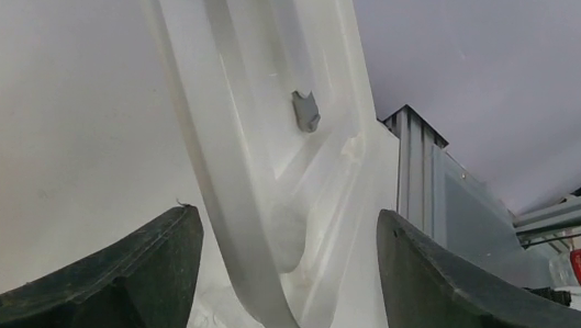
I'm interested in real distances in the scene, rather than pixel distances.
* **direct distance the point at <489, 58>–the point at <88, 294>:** 57.9 centimeters
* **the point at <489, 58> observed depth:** 56.8 centimeters
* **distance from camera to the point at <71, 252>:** 28.3 centimeters
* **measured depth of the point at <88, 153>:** 31.2 centimeters
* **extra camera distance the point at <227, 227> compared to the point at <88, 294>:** 5.3 centimeters
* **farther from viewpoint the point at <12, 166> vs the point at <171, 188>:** The point at <171, 188>
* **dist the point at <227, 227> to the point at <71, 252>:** 19.0 centimeters
